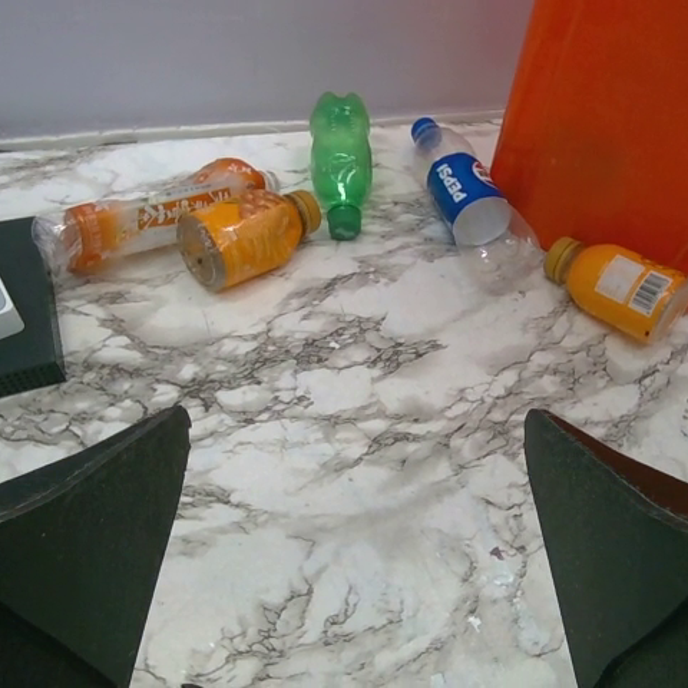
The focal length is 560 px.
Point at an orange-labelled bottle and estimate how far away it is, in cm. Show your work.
Position in the image: (629, 293)
Opposite edges: (549, 251), (679, 316)
Size in pixels = sqrt((679 - 549)^2 + (316 - 251)^2) = 145 px
Real size: about 12.2 cm
Depth = focal length * real size / size in pixels = 560 * 12.2 / 145 = 47.1 cm
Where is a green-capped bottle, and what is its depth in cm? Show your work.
Position in the image: (340, 122)
Opposite edges: (311, 167), (371, 165)
Size in pixels = sqrt((371 - 311)^2 + (167 - 165)^2) = 60 px
Real size: about 5.7 cm
Depth = focal length * real size / size in pixels = 560 * 5.7 / 60 = 53.2 cm
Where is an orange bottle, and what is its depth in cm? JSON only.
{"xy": [235, 240], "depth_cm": 43.2}
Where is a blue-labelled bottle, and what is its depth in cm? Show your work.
Position in the image: (489, 230)
Opposite edges: (443, 217), (494, 186)
Size in pixels = sqrt((494 - 443)^2 + (217 - 186)^2) = 60 px
Real size: about 5.4 cm
Depth = focal length * real size / size in pixels = 560 * 5.4 / 60 = 50.4 cm
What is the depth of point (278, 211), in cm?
45.8
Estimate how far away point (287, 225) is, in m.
0.471
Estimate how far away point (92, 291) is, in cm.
45.1
